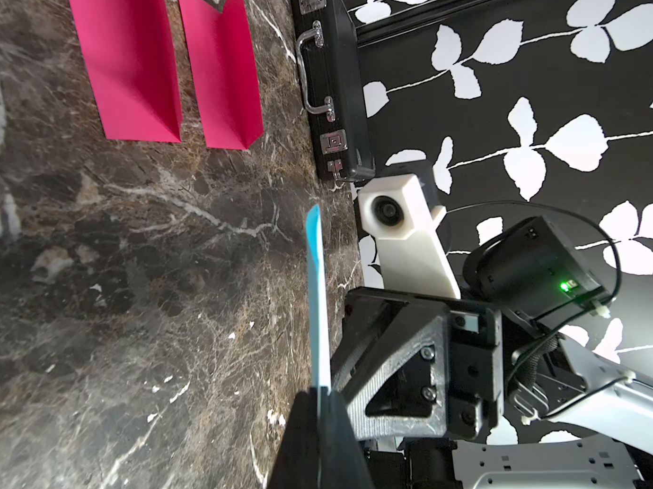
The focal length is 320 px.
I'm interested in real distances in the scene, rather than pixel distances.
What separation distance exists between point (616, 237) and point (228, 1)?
782 millimetres

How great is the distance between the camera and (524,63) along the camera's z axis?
651mm

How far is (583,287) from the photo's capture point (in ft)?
0.673

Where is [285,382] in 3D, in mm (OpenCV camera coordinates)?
(-41, 128, 324)

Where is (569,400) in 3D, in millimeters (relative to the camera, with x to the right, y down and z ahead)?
(189, 113, 257)

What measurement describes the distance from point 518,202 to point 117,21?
0.739m

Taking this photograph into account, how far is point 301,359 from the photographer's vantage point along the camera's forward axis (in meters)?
0.365

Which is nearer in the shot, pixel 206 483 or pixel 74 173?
pixel 74 173

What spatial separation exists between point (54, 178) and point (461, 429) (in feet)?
0.735

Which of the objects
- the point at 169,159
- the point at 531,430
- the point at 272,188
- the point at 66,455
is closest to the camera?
the point at 66,455

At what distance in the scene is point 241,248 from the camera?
274 mm

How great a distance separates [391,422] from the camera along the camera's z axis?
145 mm

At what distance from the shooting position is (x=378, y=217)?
0.185 m

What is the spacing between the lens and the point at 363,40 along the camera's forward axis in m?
0.729

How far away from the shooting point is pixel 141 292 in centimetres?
17.6

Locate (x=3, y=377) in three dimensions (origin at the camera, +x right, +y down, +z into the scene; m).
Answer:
(-0.119, 0.046, 0.118)

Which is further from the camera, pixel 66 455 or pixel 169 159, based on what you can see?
pixel 169 159

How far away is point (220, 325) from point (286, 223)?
0.507ft

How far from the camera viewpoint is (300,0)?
1.484 feet

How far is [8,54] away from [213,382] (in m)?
0.198

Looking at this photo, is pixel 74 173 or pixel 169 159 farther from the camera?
pixel 169 159

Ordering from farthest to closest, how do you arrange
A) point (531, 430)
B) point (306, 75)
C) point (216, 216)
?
point (531, 430)
point (306, 75)
point (216, 216)

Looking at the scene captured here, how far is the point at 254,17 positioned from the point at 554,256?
0.360 meters
